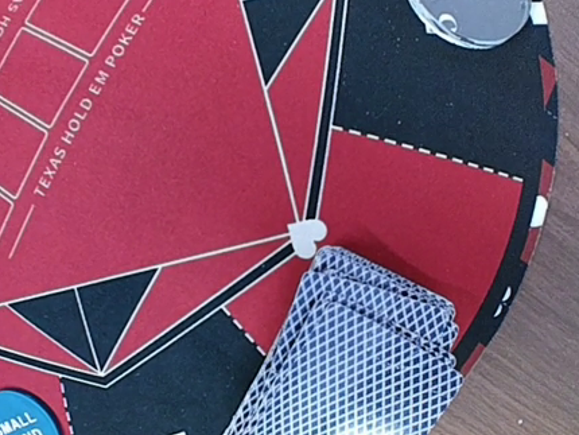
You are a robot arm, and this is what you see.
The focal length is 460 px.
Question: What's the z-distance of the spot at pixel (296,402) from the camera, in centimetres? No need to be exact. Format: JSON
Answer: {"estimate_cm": 15}

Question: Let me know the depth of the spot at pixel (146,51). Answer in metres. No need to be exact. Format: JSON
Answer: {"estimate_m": 0.18}

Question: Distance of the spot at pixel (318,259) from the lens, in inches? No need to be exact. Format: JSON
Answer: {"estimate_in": 6}

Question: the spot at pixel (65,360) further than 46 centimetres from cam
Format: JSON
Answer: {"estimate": false}

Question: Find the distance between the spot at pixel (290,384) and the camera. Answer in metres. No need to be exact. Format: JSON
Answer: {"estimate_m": 0.15}

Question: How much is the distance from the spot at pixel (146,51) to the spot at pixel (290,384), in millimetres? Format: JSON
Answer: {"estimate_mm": 148}

